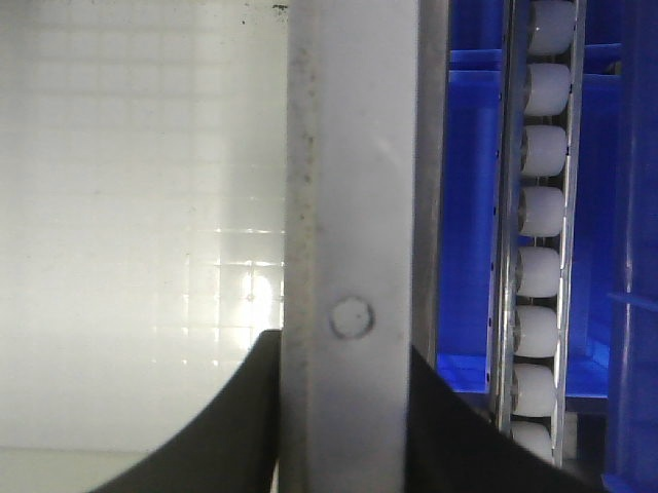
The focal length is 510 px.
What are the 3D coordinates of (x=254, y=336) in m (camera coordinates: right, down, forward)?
(-0.043, 0.062, 0.294)

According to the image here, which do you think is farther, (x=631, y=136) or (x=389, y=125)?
(x=631, y=136)

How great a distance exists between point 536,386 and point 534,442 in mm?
32

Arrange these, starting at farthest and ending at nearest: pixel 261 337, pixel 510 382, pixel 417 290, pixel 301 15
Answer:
pixel 510 382 → pixel 417 290 → pixel 261 337 → pixel 301 15

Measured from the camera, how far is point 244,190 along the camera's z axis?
0.29 metres

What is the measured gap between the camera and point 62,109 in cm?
29.5

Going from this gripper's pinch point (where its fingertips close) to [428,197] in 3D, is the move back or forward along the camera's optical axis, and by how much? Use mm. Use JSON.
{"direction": "forward", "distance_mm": 153}

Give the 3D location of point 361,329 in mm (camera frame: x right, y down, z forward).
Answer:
(5, 16, 81)

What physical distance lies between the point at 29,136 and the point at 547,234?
11.97 inches

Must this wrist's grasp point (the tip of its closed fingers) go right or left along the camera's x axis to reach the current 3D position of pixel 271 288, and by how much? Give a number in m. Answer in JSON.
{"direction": "left", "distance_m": 0.033}

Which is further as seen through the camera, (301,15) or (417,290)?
(417,290)

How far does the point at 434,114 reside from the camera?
0.28 meters

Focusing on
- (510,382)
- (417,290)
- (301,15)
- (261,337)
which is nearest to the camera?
(301,15)

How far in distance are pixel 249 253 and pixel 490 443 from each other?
0.23 metres

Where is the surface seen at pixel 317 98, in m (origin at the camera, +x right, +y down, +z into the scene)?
(-0.002, -0.020, 0.080)

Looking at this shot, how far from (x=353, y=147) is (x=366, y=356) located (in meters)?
0.03

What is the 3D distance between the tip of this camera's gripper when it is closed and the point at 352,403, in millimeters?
38

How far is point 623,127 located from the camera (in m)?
0.29

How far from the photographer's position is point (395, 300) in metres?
0.08

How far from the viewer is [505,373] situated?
0.30m

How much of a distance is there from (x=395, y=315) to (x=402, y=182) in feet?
0.07

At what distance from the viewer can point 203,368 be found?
292 mm

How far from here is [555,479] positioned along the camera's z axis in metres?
0.07

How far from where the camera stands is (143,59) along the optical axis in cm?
29.4

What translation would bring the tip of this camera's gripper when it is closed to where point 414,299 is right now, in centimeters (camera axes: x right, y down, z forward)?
(4.2, 0.5, 13.1)

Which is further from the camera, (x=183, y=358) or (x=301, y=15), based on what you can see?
(x=183, y=358)

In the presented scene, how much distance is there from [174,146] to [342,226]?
0.24 m
